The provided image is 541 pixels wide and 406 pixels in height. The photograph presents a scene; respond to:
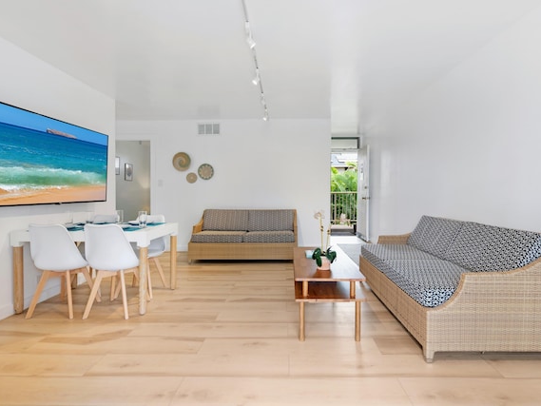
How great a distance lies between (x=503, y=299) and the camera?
2.08m

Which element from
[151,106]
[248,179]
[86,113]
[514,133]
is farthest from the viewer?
[248,179]

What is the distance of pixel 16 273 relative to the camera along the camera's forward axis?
302cm

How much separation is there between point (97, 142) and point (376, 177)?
199 inches

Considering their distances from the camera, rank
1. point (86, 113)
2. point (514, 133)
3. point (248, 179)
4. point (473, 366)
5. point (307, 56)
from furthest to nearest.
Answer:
point (248, 179), point (86, 113), point (307, 56), point (514, 133), point (473, 366)

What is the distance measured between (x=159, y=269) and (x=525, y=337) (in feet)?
11.2

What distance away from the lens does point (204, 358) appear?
221 cm

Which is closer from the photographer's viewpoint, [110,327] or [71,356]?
[71,356]

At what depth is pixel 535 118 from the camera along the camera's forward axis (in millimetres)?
2483

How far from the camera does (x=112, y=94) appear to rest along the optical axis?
181 inches

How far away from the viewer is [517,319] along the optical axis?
209 cm

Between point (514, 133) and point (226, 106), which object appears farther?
point (226, 106)

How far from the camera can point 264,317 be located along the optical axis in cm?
294

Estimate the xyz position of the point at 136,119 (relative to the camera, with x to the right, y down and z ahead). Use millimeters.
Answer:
(-2489, -1556, 6236)

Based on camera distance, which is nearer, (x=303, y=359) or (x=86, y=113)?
(x=303, y=359)

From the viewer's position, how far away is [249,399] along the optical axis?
5.80 ft

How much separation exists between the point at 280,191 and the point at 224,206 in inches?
42.5

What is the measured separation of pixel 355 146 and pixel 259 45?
6.00m

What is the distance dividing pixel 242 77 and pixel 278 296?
257 centimetres

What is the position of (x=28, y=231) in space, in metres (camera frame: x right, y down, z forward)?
(-2.15, 0.25, 3.00)

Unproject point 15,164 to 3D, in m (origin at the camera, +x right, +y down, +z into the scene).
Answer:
(-2.16, -0.32, 2.88)

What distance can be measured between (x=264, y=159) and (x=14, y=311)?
427 cm

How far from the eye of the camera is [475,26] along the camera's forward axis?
271cm
